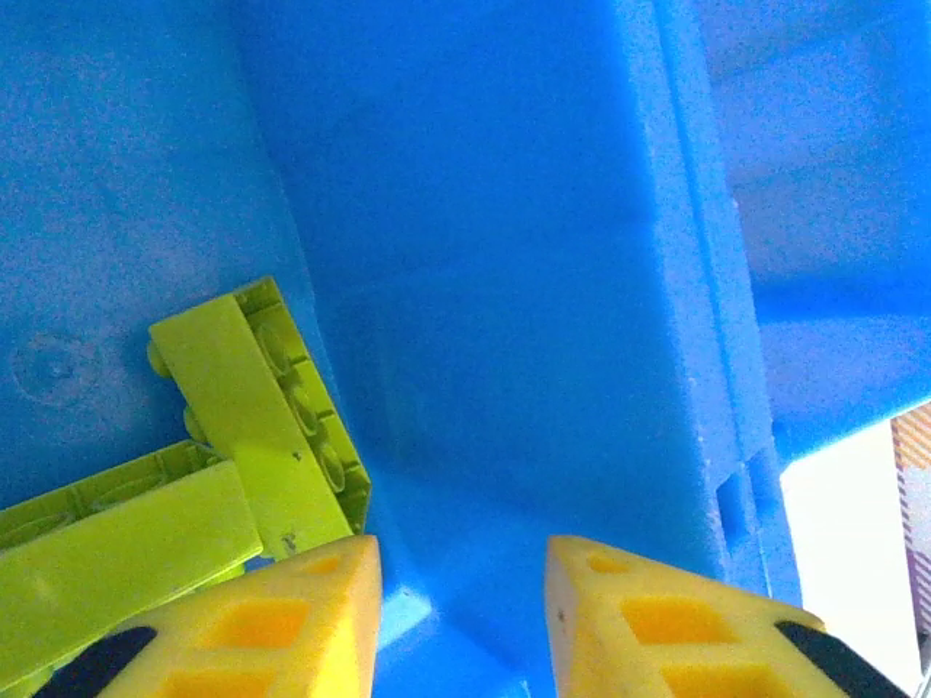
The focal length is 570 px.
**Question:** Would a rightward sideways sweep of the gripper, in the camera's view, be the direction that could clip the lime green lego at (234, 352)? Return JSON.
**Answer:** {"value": "no"}

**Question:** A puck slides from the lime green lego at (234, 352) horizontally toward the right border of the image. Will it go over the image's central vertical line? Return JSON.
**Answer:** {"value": "yes"}

